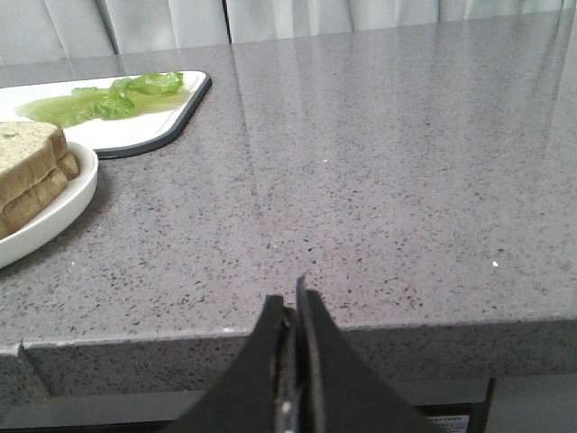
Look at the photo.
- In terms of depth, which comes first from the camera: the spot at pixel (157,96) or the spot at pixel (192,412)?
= spot at pixel (192,412)
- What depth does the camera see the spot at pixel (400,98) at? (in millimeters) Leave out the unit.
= 431
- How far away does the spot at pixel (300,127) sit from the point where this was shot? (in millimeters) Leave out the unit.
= 396
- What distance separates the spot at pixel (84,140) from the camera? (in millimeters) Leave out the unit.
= 402
